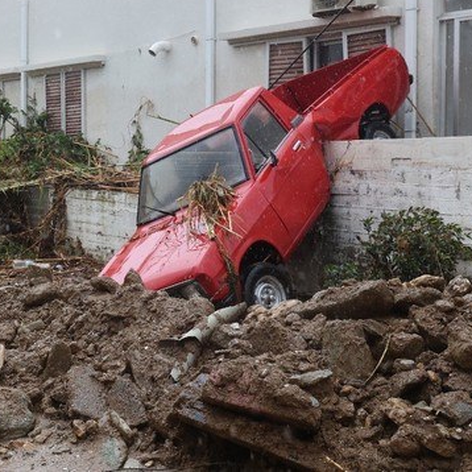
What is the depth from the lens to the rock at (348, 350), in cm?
507.8
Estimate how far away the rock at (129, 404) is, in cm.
576.2
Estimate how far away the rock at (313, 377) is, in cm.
482.4
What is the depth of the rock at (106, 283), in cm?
730.1
